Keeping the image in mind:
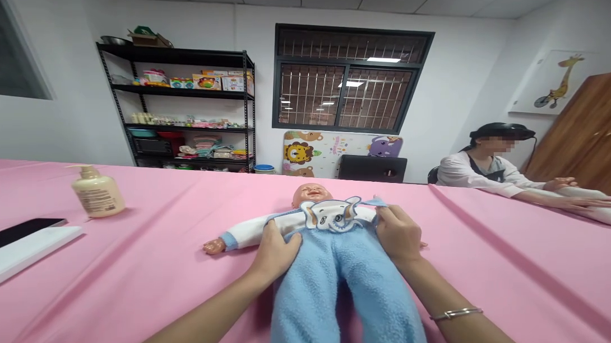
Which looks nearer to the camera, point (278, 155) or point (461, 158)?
point (461, 158)

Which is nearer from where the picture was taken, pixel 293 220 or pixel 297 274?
pixel 297 274

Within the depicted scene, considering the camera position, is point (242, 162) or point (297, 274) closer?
point (297, 274)

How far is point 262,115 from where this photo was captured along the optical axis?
2.217 metres

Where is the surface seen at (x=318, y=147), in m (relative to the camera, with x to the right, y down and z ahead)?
(0.169, -0.422, 2.403)

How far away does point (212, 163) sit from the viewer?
2343 millimetres

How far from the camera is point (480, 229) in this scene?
19.80 inches

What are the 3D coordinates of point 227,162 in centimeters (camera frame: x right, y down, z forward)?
(-103.9, -16.5, 230.2)

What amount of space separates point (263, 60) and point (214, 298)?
8.571ft

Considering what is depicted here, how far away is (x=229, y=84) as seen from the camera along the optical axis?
5.897 ft

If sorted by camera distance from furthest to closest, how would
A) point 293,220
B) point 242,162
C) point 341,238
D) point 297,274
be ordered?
1. point 242,162
2. point 293,220
3. point 341,238
4. point 297,274

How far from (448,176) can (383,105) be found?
73.89 inches

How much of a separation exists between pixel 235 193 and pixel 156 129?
233.7 cm

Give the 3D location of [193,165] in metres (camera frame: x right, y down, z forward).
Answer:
(-1.563, -0.109, 2.397)

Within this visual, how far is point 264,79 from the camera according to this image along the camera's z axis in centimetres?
204.9

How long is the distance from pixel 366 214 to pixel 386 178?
258.2 cm

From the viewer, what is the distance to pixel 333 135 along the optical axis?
7.969 ft

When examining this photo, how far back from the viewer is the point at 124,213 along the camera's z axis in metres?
0.455

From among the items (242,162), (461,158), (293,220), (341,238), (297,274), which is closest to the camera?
(297,274)

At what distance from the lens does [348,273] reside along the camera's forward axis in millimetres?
249

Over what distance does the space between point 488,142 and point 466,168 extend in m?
0.232

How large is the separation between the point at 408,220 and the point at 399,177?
2.895 m

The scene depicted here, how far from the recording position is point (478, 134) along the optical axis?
117.3cm
